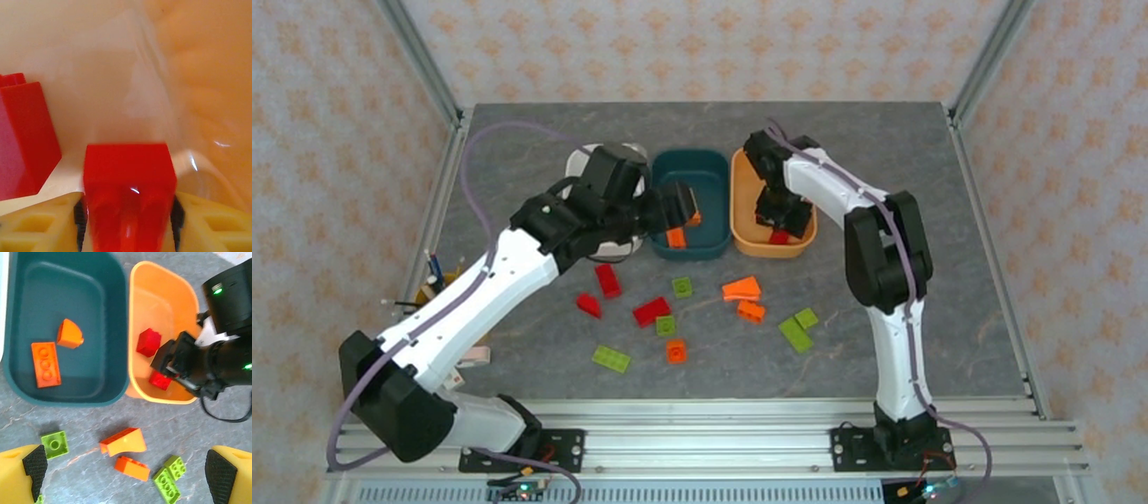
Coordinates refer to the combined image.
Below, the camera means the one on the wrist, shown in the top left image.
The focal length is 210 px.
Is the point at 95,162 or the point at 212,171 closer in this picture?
the point at 95,162

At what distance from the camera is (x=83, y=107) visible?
10.0 cm

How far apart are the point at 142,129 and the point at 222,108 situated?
40mm

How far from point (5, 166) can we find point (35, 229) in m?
0.03

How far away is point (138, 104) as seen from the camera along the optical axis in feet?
0.33

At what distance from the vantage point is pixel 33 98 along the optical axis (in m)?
0.09

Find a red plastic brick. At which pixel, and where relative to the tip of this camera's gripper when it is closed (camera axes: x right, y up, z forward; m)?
(129, 173), offset (0.000, 0.016, -0.015)

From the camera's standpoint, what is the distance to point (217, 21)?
0.292 feet

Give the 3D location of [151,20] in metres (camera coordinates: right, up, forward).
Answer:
(0.011, 0.046, 0.088)

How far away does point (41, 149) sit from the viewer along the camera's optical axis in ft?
0.27

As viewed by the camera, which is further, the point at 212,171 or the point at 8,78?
the point at 212,171

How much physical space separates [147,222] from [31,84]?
0.07m

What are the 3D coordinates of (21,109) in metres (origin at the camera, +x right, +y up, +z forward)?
(-0.038, 0.006, 0.074)

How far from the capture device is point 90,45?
9.2cm

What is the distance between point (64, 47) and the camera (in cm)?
9.2

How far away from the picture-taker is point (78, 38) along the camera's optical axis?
0.09 metres

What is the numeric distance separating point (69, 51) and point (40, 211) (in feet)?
0.22

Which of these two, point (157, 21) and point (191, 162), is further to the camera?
point (191, 162)
